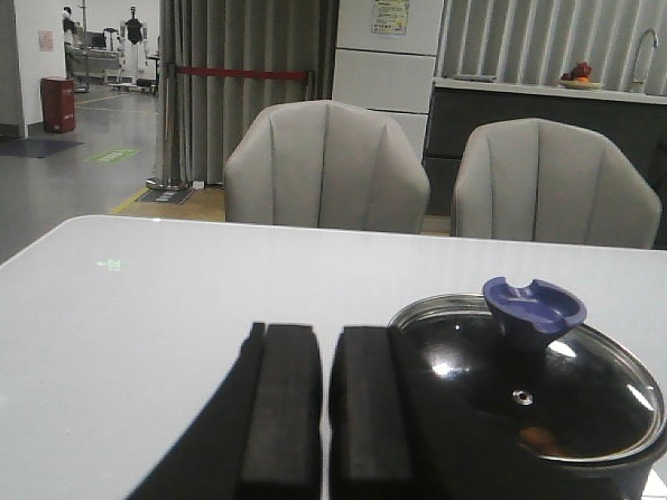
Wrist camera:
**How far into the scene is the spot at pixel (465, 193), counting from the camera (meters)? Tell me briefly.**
From the lens, the spot at pixel (465, 193) is about 1.255 m away.

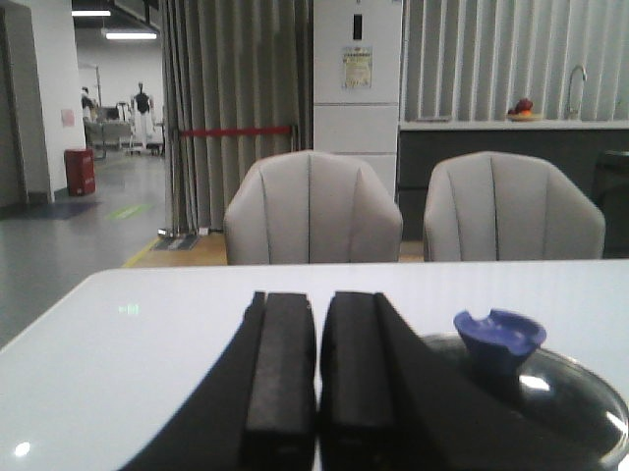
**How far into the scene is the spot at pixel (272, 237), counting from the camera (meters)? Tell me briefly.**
From the lens, the spot at pixel (272, 237) is about 1.356 m away.

